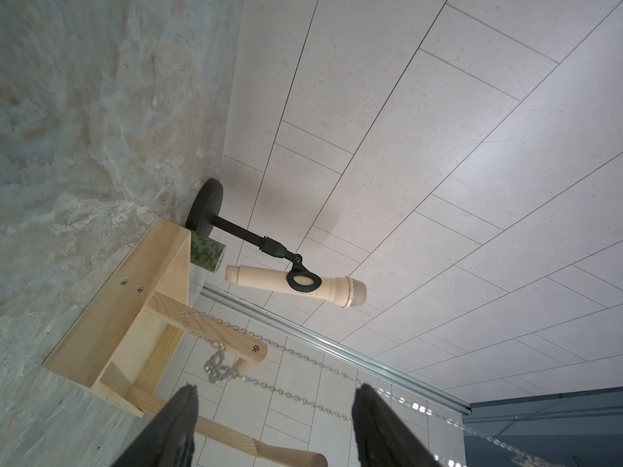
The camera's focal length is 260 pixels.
Compute the distance between the fingertips and the cream microphone. No need to be exact. Answer in a sentence.
The cream microphone is 33 cm away.
What is the current distance between the fingertips and the green patterned roll? No need to be exact. Tell me briefly.
About 26 cm.
sideways offset the black round-based stand at x=206, y=205 vs gripper
No need to be exact. Tell me briefly.
About 10 cm to the left, I think.
How far past the fingertips, in the pointing direction, is the black round-based stand at x=206, y=205? No need to be exact. Tell me briefly.
Estimated 29 cm.
